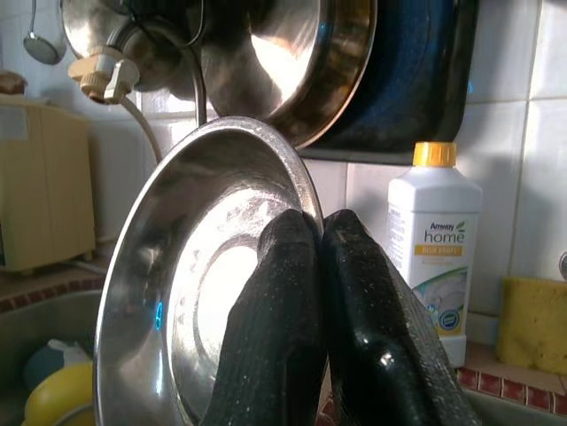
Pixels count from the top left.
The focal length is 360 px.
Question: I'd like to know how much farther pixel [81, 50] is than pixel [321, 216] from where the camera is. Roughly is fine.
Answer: 0.38 m

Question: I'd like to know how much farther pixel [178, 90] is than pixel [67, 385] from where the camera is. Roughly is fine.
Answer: 0.13 m

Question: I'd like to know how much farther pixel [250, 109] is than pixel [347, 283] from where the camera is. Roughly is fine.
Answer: 0.37 m

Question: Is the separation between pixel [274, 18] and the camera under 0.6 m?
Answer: Yes

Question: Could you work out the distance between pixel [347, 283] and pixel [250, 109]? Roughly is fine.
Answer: 0.40 m

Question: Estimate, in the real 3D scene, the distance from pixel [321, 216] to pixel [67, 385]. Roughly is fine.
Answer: 0.48 m

